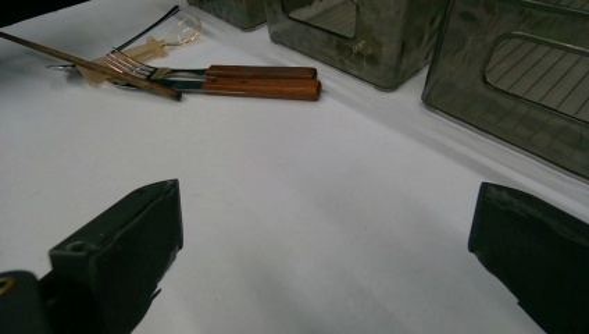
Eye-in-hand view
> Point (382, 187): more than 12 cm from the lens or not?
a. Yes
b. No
a
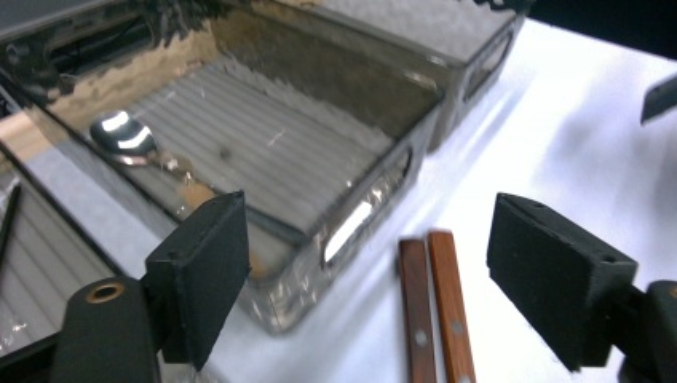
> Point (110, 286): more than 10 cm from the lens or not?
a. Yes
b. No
b
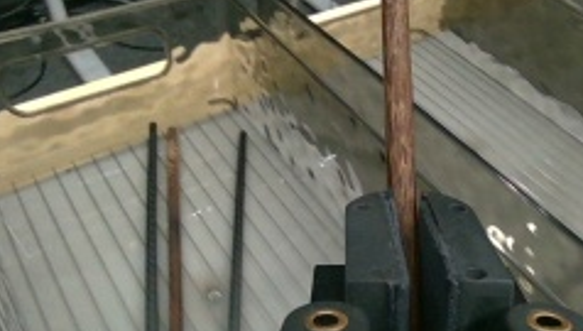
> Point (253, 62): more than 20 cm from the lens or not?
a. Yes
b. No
a
